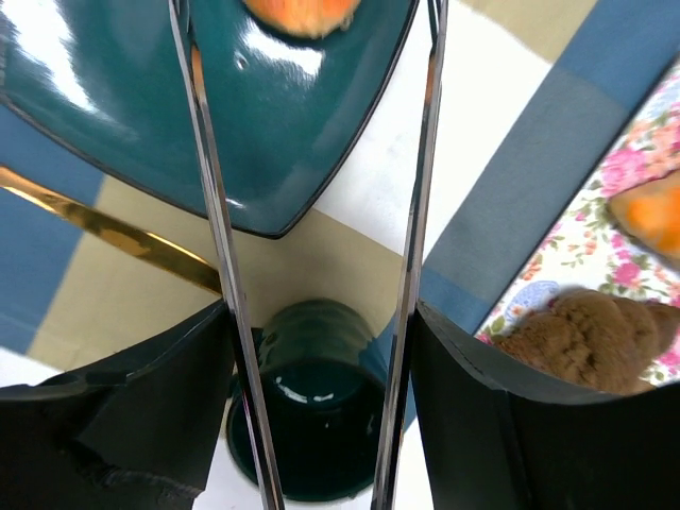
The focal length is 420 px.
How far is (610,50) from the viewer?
0.771 ft

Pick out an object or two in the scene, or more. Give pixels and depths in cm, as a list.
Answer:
- dark cup (308, 404): 29.0 cm

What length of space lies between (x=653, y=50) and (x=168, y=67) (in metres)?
0.270

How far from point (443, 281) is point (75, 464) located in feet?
0.774

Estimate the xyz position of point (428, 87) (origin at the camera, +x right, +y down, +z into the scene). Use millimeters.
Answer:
(50, -98, 234)

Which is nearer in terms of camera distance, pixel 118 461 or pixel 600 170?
pixel 118 461

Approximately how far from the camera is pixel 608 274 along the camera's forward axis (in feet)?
0.911

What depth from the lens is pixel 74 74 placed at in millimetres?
209

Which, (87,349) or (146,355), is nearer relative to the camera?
(146,355)

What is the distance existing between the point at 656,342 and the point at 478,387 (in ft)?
0.817

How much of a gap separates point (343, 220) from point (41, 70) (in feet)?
0.576

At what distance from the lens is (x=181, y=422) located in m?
0.096

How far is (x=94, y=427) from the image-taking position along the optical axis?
0.205ft

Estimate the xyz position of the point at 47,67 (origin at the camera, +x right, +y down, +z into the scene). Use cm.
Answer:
(-14.8, -9.8, 20.8)

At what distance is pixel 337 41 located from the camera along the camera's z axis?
210mm

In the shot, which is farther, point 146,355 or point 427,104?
point 427,104

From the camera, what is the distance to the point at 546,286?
10.94 inches

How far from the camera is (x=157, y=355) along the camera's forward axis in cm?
9.2
